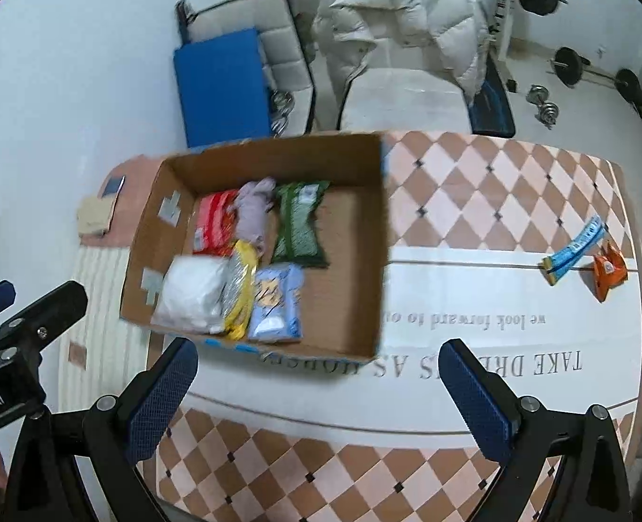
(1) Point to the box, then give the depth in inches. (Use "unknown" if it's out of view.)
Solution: column 369, row 267, 14.8 inches
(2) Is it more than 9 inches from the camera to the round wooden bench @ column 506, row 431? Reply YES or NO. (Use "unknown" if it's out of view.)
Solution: unknown
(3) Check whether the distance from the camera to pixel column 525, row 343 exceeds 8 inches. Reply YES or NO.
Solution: YES
